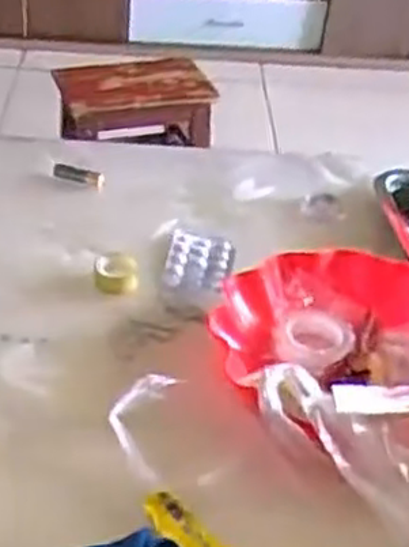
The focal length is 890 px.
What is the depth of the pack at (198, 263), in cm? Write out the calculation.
Endpoints: (165, 258), (234, 258)
Real span ≈ 5.9 cm
Apparent span = 234 − 165 = 69 px
Depth = focal length × real span / apparent span = 890 × 5.9 / 69 = 76.1 cm
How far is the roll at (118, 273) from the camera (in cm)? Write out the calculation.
Endpoints: (93, 273), (138, 273)
Real span ≈ 3.6 cm
Apparent span = 138 − 93 = 45 px
Depth = focal length × real span / apparent span = 890 × 3.6 / 45 = 71.2 cm
